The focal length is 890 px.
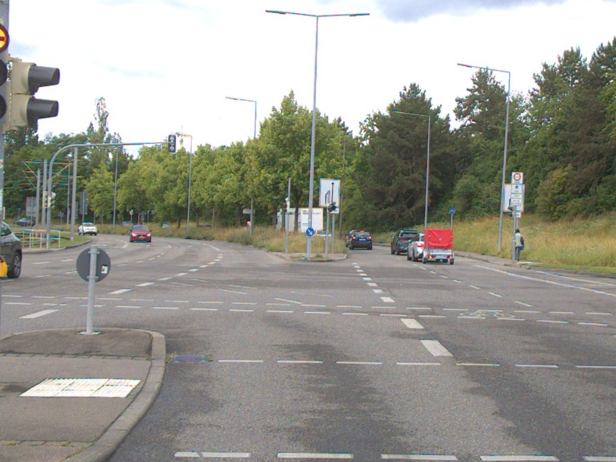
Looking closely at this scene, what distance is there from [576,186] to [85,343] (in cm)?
6390

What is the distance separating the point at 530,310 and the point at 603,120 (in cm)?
5748

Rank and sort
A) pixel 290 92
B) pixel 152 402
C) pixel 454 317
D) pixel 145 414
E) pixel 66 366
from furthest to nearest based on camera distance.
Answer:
pixel 290 92 > pixel 454 317 > pixel 66 366 > pixel 152 402 > pixel 145 414

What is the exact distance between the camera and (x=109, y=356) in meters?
10.2

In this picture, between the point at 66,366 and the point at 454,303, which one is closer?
the point at 66,366

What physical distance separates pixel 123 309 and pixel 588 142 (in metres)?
60.4

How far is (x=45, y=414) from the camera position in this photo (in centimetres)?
707

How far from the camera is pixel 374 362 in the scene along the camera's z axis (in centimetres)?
1011

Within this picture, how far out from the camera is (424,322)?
14728 millimetres

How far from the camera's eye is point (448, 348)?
11273 millimetres

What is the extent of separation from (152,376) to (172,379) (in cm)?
20

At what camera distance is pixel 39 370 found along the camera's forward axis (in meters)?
9.14

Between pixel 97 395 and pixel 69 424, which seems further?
pixel 97 395

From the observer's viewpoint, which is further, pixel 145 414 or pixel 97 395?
pixel 97 395

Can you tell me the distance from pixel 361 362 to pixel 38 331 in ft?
16.2

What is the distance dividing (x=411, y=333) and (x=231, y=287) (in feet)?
36.4

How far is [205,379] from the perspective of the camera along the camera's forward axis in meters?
8.93

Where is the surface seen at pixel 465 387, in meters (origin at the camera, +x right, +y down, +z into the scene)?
(1.53, 1.45, 8.56)

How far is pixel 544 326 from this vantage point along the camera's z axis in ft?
46.2

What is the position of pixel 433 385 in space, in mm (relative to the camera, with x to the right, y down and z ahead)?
(1235, 1446, 8714)

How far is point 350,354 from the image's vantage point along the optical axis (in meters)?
10.7

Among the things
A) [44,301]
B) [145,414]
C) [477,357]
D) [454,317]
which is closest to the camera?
[145,414]

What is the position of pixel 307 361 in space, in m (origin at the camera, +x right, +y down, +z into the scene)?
(0.00, 1.42, 10.14)
